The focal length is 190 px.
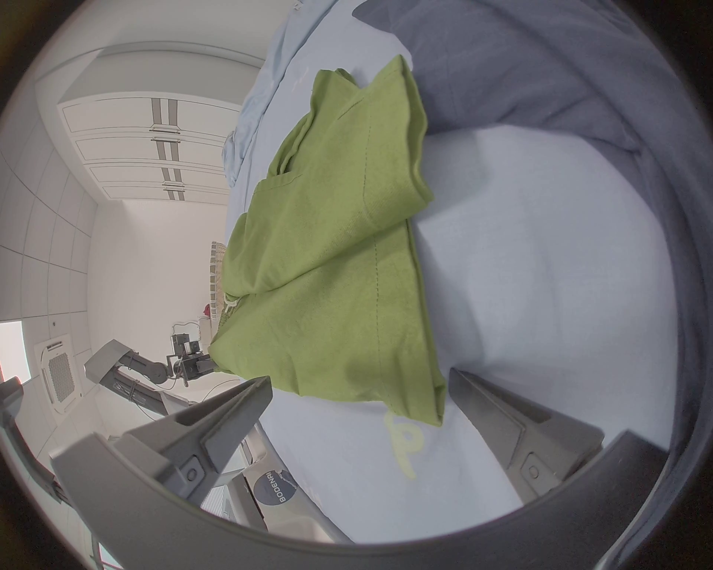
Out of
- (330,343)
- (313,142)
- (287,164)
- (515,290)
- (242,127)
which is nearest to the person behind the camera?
(515,290)

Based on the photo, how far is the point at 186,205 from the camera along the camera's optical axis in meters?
1.739

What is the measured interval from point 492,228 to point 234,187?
3.758 feet

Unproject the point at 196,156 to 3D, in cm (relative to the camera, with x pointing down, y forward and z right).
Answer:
(-103.8, 107.7, -127.8)

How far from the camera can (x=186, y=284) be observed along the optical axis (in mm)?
2369

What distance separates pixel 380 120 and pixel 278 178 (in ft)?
0.485

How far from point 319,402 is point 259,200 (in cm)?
22.1

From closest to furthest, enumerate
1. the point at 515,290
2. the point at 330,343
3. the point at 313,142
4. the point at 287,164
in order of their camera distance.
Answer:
1. the point at 515,290
2. the point at 330,343
3. the point at 313,142
4. the point at 287,164

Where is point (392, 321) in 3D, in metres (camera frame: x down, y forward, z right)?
(0.017, 0.089, 0.017)

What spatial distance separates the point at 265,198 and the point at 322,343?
170 millimetres

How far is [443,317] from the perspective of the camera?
0.232 ft

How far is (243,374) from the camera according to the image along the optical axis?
208 mm

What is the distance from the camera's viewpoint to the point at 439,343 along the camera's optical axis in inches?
2.82

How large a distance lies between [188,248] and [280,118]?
10.619 ft

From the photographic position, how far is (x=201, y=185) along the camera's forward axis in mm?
1468

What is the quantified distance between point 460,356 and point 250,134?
0.861 meters

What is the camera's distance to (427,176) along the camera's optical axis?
0.072m

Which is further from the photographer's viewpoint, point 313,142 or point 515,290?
point 313,142

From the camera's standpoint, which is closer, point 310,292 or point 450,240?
point 450,240

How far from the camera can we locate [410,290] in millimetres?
80

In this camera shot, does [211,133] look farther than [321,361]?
Yes

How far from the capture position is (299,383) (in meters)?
0.148

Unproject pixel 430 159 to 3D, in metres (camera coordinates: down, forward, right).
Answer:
(-0.054, 0.070, 0.032)
